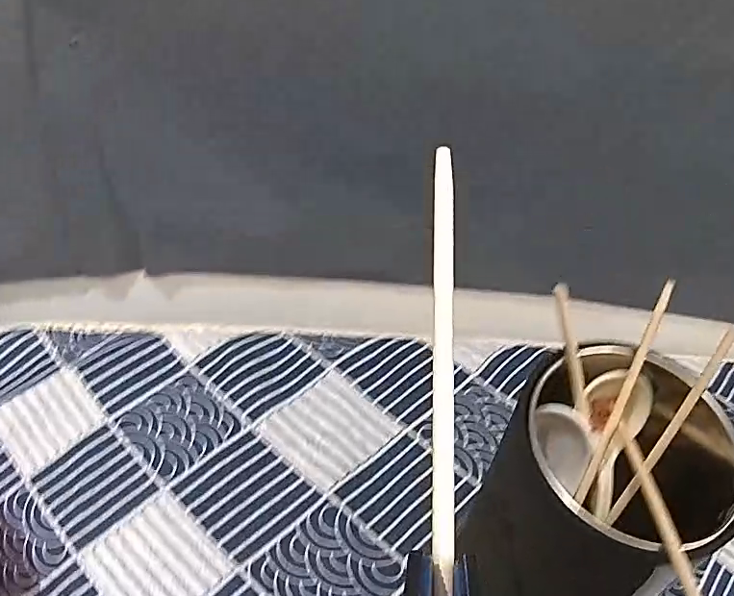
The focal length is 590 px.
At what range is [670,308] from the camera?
49.7 cm

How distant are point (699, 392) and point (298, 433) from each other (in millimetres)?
256

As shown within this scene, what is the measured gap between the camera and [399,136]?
403 mm

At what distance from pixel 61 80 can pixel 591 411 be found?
1.326 feet

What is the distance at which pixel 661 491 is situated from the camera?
24.5 centimetres

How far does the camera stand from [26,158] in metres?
0.410

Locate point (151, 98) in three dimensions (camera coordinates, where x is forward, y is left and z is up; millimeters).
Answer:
(383, 151, 145)

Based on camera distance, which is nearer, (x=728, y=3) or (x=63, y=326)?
(x=728, y=3)

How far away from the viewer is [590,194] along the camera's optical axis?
42.3cm

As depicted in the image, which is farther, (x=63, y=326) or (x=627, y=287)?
(x=627, y=287)

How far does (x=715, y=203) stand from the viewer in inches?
16.26

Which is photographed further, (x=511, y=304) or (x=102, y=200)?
(x=511, y=304)

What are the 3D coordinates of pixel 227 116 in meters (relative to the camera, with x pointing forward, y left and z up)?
(0.395, 0.098, 0.129)

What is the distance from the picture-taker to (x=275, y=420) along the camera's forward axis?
39.6 centimetres

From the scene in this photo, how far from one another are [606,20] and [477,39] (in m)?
0.084

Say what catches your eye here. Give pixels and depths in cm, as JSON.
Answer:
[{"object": "black steel-lined cup", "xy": [574, 560], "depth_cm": 19.3}, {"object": "pale wooden chopstick", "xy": [444, 339], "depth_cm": 14.0}]

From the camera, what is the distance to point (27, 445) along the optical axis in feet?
1.191

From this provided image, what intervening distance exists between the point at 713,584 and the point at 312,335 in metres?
0.347
